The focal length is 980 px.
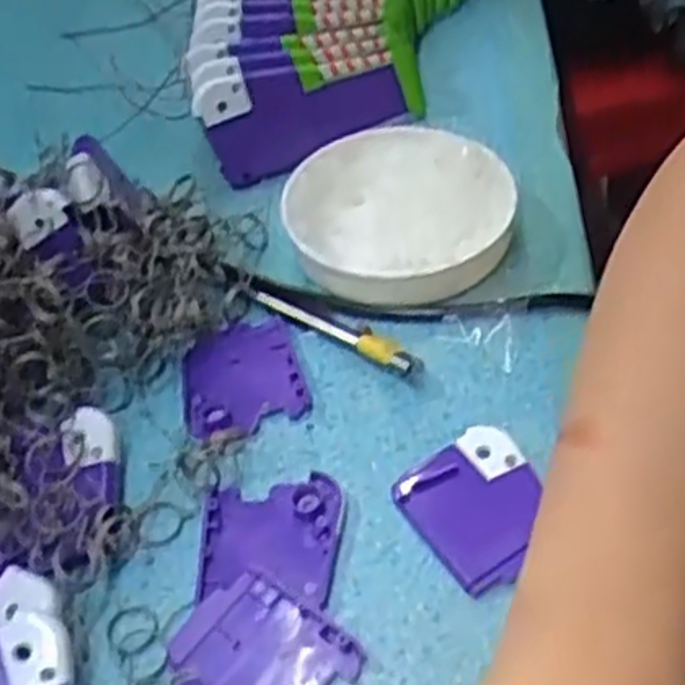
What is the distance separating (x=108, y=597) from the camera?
0.362 metres

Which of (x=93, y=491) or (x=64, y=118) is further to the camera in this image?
(x=64, y=118)

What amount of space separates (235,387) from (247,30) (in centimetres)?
21.8

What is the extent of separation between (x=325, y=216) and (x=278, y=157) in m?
0.064

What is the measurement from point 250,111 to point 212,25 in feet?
0.191

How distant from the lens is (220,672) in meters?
0.336

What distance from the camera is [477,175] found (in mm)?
460

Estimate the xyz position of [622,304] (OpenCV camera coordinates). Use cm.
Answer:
(9.7, -1.3, 33.4)

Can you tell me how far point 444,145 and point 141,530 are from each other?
23.3 cm

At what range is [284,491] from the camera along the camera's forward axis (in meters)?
0.381

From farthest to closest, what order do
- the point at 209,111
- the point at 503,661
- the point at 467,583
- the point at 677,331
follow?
the point at 209,111
the point at 467,583
the point at 677,331
the point at 503,661

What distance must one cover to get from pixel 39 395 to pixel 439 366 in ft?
0.535

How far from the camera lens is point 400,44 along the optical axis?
53.1 cm

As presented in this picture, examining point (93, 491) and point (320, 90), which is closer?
point (93, 491)

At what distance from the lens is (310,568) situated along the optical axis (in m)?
0.360

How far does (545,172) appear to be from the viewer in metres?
0.496

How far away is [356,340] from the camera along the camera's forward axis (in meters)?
0.423

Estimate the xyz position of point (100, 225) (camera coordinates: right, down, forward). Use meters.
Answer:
(-0.104, -0.050, 0.428)

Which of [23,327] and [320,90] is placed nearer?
[23,327]

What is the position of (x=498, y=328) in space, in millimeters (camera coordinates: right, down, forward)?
(67, -6, 418)

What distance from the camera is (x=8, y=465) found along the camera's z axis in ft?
1.239

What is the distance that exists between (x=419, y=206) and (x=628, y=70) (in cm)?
58.9

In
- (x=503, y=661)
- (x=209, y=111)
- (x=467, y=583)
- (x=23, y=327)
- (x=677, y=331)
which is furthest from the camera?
(x=209, y=111)
